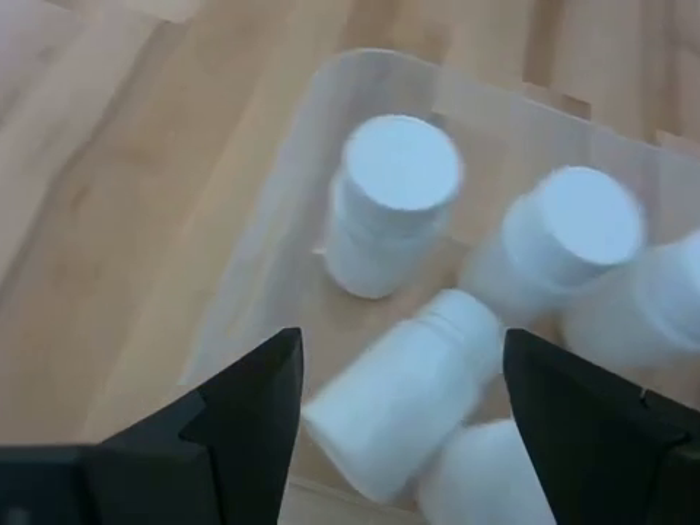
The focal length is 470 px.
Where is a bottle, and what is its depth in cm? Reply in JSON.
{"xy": [394, 401], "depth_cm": 14.9}
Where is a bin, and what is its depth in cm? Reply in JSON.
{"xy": [270, 250], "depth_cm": 20.9}
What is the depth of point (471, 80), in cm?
26.6
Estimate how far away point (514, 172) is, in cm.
24.8
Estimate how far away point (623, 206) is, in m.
0.152
